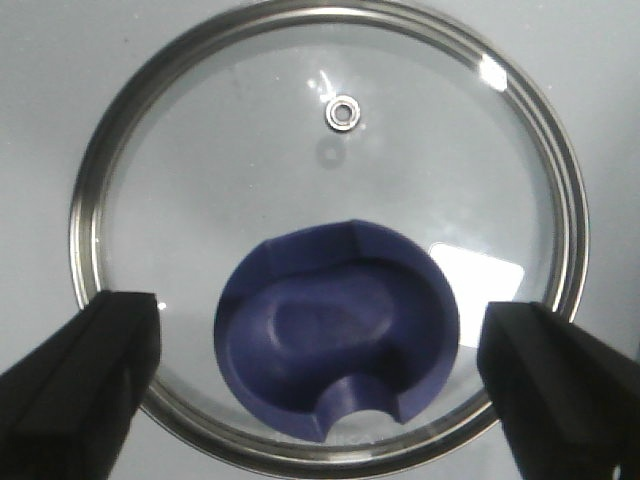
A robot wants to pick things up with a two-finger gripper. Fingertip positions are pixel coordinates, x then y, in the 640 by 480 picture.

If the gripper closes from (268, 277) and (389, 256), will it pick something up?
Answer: No

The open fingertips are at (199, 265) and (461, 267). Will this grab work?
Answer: Yes

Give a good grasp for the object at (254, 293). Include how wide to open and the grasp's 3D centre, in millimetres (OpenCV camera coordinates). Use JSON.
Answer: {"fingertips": [[197, 302], [466, 270]], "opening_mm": 84, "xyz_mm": [3, 21, 152]}

